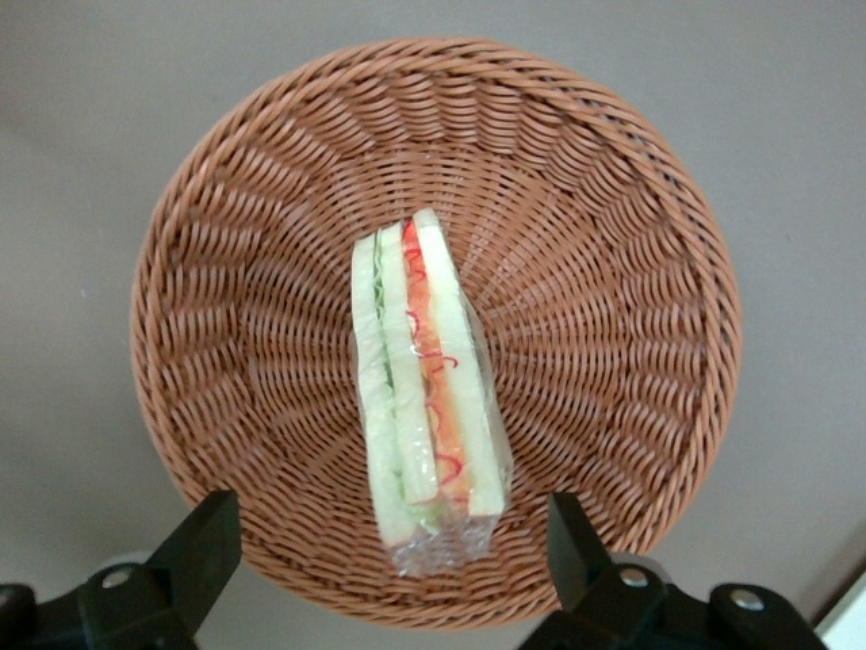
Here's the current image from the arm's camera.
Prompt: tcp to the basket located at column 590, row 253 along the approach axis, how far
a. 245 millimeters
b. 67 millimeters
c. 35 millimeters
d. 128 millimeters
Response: d.

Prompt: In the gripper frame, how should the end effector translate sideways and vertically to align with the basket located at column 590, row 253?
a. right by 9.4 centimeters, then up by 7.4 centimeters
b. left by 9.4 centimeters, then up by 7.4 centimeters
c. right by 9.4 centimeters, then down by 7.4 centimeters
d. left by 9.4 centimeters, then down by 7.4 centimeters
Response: a.

